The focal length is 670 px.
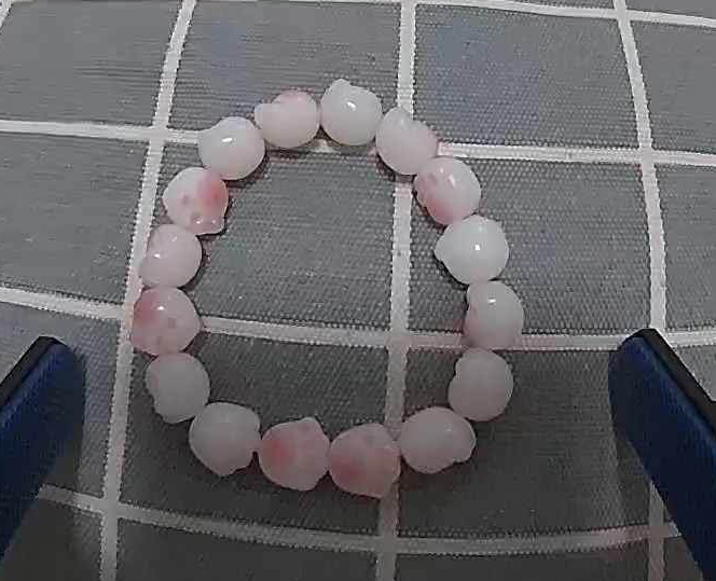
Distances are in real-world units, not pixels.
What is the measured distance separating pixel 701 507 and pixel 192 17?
13.8cm

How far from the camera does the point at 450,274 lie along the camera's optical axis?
121mm

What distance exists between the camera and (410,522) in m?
0.111

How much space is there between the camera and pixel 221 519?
112mm

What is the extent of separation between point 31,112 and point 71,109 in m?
0.010

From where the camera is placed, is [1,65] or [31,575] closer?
[31,575]

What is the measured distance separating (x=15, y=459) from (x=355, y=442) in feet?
0.181

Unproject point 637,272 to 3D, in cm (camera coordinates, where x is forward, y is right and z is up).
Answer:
(12.1, 5.4, 0.2)

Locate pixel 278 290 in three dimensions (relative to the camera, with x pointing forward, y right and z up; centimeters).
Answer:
(12.1, -1.4, 0.0)

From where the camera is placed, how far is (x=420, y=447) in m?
0.111

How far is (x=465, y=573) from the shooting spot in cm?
10.9

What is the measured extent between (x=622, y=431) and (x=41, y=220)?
0.118 m

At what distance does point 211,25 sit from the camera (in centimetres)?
13.6

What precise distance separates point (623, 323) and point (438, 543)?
5.2 cm

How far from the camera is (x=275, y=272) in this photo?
0.122 meters

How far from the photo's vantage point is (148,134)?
0.129 m

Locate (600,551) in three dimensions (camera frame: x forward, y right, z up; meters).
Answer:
(0.109, 0.043, -0.049)

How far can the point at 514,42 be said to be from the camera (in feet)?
0.440

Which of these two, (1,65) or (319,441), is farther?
(1,65)
